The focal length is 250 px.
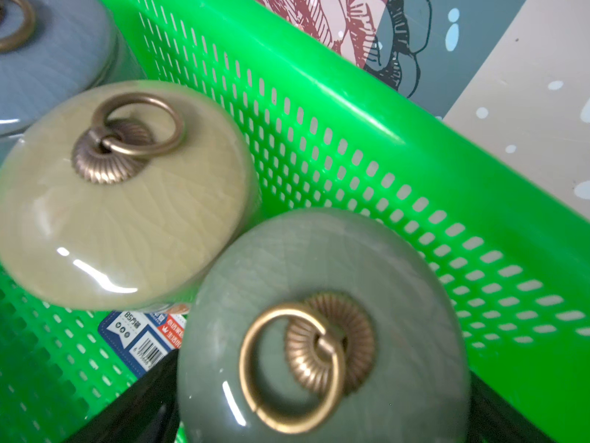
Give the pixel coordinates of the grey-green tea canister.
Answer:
(315, 275)

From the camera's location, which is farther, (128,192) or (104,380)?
(104,380)

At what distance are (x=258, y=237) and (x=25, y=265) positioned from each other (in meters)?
0.066

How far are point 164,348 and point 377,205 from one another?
0.139m

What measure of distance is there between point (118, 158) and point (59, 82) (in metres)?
0.051

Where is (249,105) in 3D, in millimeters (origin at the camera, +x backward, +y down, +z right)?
(-121, -53, -22)

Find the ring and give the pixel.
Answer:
(247, 361)

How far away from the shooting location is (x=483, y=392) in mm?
65

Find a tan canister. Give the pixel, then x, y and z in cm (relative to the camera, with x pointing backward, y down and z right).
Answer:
(117,214), at (-7.3, -0.2, -5.1)

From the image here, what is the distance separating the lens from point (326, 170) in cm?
11.4

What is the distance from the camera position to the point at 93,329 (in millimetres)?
150

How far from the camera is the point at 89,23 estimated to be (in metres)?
0.103

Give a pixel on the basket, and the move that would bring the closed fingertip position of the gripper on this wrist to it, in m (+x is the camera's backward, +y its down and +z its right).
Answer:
(487, 183), offset (0.017, -0.061, 0.058)

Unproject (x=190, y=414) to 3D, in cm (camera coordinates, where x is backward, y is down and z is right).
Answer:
(-6.4, 4.5, -2.6)

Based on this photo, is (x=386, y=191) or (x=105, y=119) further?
(x=386, y=191)

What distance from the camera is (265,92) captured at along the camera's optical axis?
110 millimetres

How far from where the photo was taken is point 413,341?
0.061 m

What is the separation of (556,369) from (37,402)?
0.804ft

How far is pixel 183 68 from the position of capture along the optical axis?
5.49 inches

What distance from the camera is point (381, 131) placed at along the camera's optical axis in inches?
3.44

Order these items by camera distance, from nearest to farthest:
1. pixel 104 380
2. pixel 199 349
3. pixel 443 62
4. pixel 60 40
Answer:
pixel 199 349
pixel 60 40
pixel 104 380
pixel 443 62
